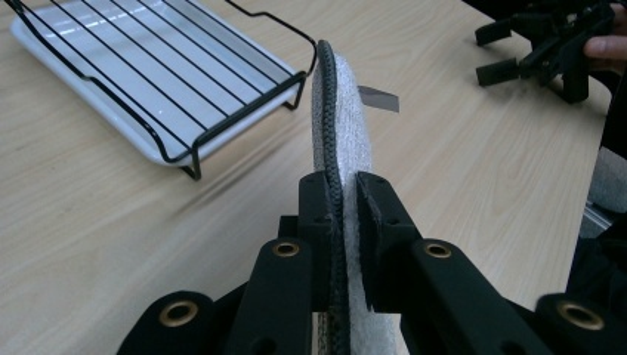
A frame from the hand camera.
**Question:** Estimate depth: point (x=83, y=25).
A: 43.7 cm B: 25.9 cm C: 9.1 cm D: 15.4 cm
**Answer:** B: 25.9 cm

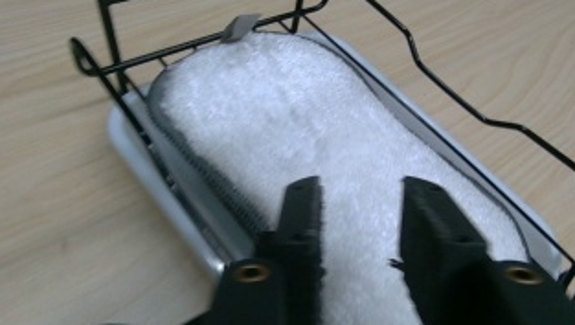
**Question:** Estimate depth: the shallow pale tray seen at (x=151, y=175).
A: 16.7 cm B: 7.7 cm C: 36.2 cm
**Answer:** A: 16.7 cm

